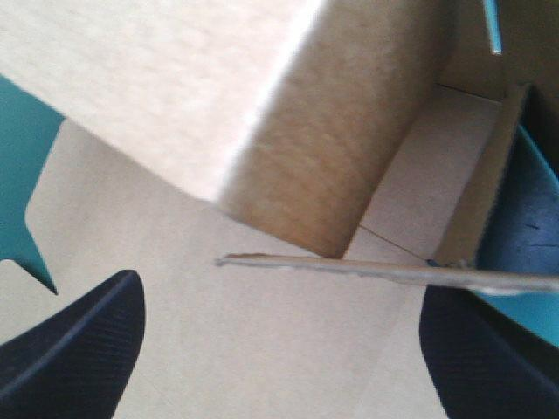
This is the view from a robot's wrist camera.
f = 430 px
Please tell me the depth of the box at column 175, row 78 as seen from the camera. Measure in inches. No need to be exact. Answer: about 4 in
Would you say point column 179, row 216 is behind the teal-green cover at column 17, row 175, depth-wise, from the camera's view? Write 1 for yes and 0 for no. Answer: 0
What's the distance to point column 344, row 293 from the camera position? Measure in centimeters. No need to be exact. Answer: about 27 cm
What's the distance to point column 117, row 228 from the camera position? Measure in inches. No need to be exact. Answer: about 15 in
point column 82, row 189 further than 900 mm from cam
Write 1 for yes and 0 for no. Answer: 0
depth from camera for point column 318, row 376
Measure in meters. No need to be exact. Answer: about 0.27 m
